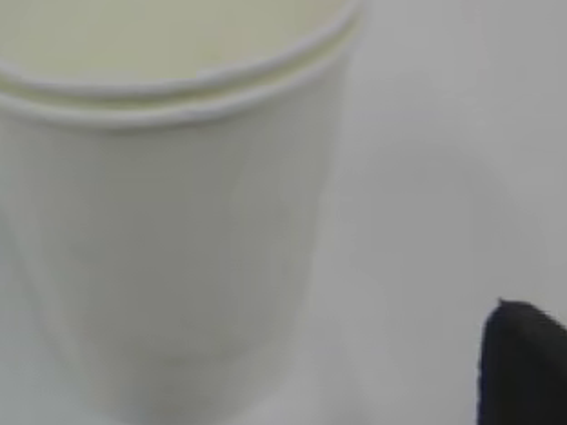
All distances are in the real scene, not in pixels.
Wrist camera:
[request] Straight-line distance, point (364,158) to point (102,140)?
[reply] approx 12.8 cm
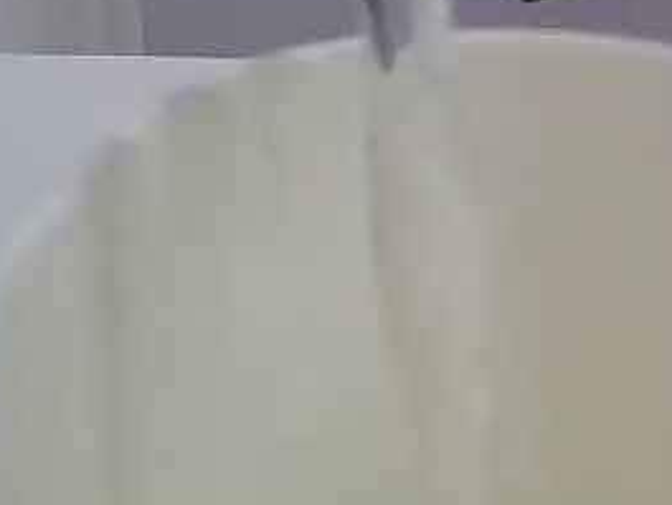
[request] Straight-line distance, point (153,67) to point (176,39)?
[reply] approx 109.2 cm
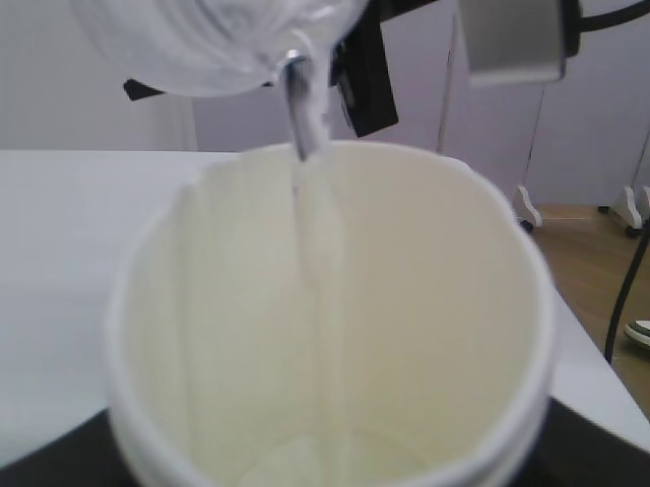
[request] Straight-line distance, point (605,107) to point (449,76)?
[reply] approx 58.0 cm
